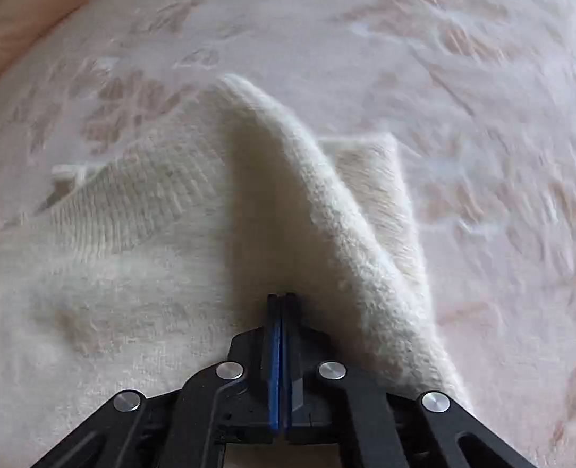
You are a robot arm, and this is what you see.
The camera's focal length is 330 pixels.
pixel (278, 242) depth from viewpoint: 5.2 in
3D distance between pixel (278, 242) and pixel (93, 306): 3.9 in
pixel (339, 108) camera depth: 7.9 in
front-most of pixel (244, 380), pixel (93, 306): pixel (244, 380)
d(pixel (89, 115), pixel (339, 108)): 9.8 in
closer: pixel (111, 385) or pixel (89, 115): pixel (111, 385)
point-to-point distance pixel (544, 299)–pixel (111, 385): 8.6 in
pixel (544, 299) z distance from camera: 5.2 in
